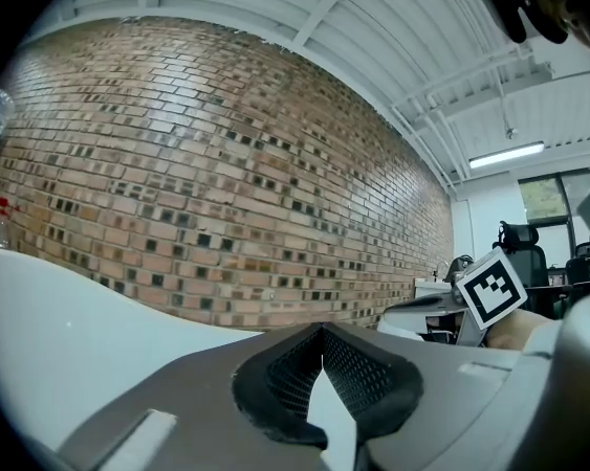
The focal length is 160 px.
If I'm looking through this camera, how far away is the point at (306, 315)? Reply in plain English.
The distance from the camera to the point at (306, 315) is 71 cm.
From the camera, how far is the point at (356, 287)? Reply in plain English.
The point at (356, 287) is at a depth of 86 cm.
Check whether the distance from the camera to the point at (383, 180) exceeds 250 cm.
no
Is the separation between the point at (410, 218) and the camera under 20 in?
no
